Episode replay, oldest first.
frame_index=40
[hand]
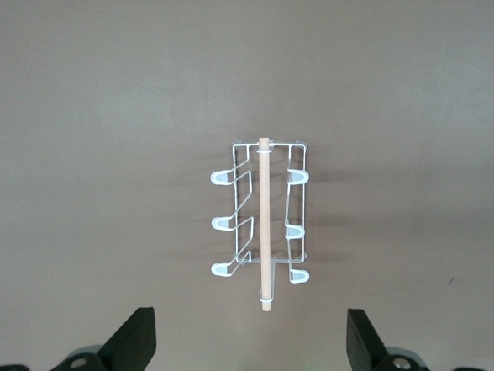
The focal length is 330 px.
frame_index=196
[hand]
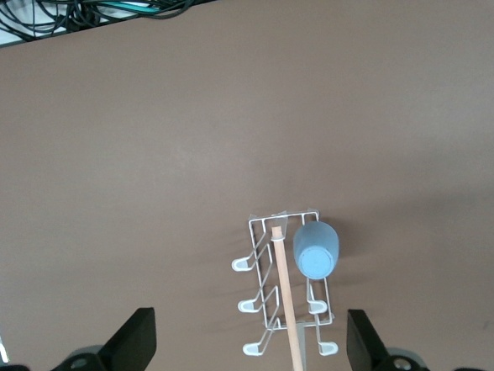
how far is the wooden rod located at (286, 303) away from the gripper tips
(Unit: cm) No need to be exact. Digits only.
32

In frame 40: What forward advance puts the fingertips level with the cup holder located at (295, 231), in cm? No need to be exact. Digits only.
31

